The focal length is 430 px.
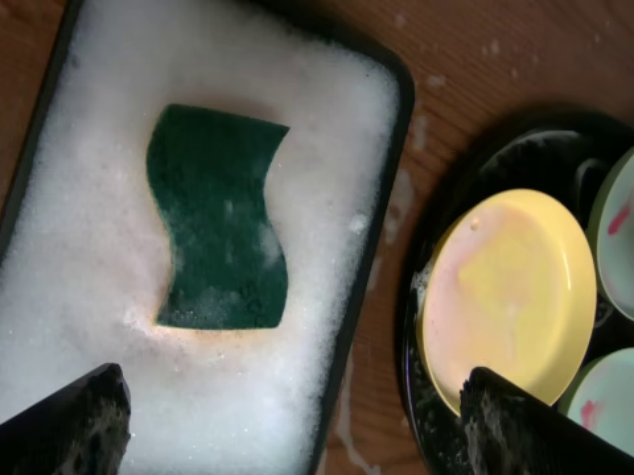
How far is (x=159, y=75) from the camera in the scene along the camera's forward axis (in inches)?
8.49

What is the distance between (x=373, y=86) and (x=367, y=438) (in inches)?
9.51

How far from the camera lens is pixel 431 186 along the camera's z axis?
1.058 ft

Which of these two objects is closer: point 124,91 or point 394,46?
point 124,91

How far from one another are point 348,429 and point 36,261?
0.740 ft

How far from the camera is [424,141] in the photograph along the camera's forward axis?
1.043ft

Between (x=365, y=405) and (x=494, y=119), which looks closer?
(x=365, y=405)

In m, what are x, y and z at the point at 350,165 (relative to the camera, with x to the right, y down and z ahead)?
(0.020, -0.043, 0.256)

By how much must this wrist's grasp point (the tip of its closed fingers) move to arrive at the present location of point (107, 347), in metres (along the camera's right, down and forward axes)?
(-0.098, 0.021, 0.111)

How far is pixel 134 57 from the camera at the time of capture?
0.209 meters

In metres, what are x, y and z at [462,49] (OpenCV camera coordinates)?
(0.110, -0.143, 0.329)

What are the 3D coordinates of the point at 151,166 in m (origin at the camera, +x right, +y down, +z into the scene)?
(-0.083, -0.035, 0.210)

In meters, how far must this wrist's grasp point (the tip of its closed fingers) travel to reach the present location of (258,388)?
0.153

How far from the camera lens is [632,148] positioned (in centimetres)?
37.4

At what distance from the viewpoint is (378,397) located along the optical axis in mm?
312

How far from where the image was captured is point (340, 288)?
0.255 m

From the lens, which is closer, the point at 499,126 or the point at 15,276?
the point at 15,276

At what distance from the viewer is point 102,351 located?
0.205m

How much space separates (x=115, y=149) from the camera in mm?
208

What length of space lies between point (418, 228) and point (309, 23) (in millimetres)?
159

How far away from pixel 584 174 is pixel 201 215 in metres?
0.341

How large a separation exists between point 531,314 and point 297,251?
0.757ft

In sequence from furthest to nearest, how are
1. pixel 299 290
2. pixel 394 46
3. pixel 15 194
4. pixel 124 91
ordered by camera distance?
pixel 394 46 > pixel 299 290 > pixel 124 91 > pixel 15 194

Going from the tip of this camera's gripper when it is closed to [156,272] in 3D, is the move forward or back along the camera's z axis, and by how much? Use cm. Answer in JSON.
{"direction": "forward", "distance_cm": 12.1}

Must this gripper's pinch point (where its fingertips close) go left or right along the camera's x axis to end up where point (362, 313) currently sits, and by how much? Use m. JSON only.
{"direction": "right", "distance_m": 0.037}

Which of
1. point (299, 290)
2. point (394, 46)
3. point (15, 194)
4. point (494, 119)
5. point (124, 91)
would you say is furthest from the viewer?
point (494, 119)

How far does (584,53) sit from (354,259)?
308 millimetres
